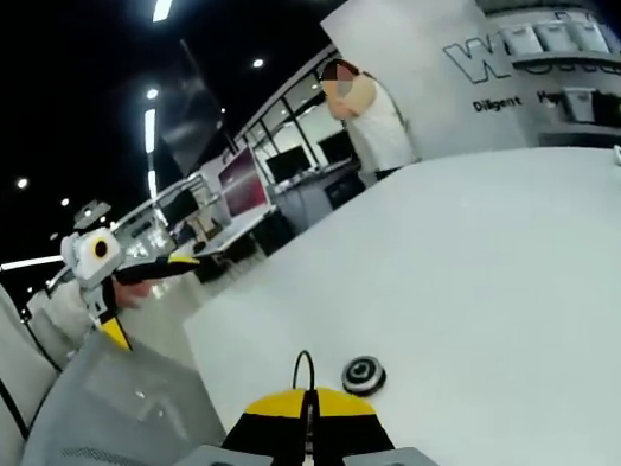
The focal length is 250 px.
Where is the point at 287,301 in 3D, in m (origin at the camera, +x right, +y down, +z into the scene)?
(-0.043, 0.127, 0.449)

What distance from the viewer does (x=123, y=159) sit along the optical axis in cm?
290.6

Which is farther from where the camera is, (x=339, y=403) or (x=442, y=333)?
(x=442, y=333)

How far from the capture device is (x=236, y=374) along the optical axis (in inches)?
12.24

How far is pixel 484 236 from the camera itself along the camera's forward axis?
0.349 metres

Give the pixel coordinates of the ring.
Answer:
[302,372]

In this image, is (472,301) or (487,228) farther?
(487,228)

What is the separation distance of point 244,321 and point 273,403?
15.72 inches

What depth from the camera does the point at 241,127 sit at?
4.176m

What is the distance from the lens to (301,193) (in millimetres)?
2309

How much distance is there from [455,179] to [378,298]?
0.536 m

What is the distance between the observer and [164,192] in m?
4.306

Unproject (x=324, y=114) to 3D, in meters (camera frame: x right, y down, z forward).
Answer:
(0.197, -1.724, 3.334)

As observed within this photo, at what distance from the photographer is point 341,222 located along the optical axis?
2.428 feet

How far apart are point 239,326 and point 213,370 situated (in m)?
0.111

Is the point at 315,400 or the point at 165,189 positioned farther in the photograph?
the point at 165,189

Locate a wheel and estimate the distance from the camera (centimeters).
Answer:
[363,375], 20.5 centimeters

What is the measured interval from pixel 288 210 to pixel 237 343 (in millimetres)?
2128

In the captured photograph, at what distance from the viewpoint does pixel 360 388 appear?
0.196 m
